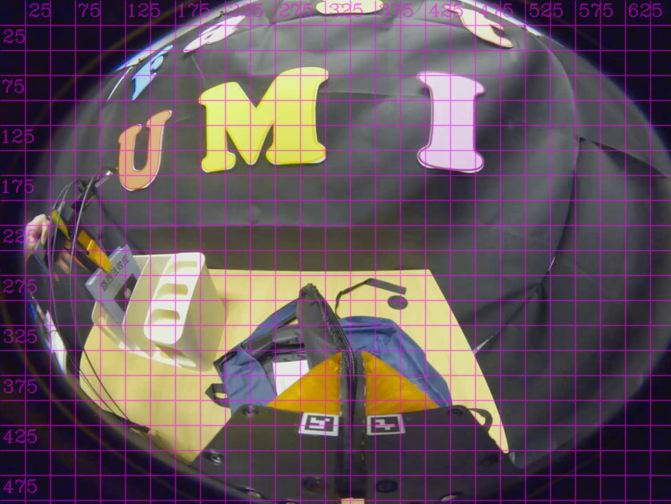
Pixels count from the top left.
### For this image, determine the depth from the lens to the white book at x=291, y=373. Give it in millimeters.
Approx. 373 mm.

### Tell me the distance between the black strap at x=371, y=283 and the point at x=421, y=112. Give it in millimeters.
Approx. 549 mm.

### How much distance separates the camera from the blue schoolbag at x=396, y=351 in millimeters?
Approx. 398 mm.

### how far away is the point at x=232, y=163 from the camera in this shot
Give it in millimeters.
Approx. 544 mm.

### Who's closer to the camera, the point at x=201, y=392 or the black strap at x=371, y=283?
The point at x=201, y=392.

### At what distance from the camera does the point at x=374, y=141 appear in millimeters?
Approx. 480 mm.

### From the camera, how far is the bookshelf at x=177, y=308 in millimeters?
Approx. 371 mm.

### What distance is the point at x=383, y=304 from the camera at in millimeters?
Approx. 590 mm.

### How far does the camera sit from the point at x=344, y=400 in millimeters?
Approx. 79 mm.

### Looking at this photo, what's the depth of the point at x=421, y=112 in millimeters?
Approx. 420 mm.

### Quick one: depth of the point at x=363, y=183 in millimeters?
Approx. 540 mm.

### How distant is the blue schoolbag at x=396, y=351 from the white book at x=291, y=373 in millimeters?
Approx. 212 mm.

